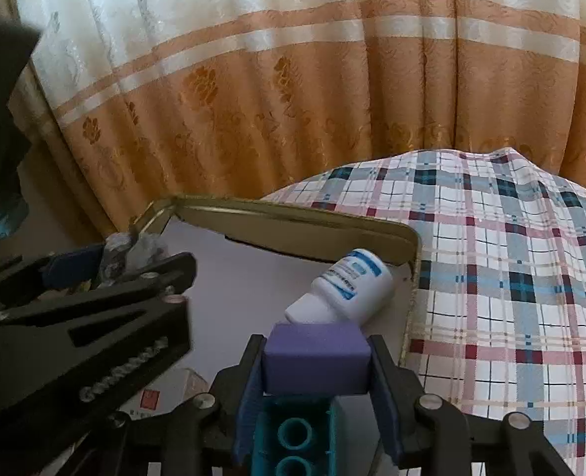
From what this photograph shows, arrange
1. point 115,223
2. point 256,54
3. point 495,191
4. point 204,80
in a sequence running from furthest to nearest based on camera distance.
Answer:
point 115,223 → point 204,80 → point 256,54 → point 495,191

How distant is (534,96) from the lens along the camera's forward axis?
29.6 centimetres

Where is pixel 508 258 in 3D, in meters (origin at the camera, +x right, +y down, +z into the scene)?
(0.159, 0.012, 0.184)

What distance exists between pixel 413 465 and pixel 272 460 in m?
0.06

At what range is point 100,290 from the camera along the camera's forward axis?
0.09 meters

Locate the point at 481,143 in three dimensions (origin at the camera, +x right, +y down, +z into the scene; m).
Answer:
(0.284, -0.152, 0.387)

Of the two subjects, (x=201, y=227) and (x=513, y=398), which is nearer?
(x=513, y=398)

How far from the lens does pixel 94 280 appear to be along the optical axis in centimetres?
14.1

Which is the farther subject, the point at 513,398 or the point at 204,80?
the point at 204,80

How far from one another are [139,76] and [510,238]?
692 mm

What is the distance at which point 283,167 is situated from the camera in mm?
541

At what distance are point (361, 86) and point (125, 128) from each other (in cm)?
62.1

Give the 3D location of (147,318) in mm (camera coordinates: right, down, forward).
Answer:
(-42, 22, 77)

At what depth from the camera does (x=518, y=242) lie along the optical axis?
7.46 inches

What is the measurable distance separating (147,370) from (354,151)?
0.48 metres

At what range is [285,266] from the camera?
8.33 inches

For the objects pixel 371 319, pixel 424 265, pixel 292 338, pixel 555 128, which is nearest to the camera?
pixel 292 338

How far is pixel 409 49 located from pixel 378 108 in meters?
0.12

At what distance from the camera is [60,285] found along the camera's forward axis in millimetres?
124

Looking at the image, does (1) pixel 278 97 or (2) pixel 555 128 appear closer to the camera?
(2) pixel 555 128

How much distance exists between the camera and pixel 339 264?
0.16m

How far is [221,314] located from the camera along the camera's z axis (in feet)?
0.62

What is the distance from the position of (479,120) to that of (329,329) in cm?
42.1
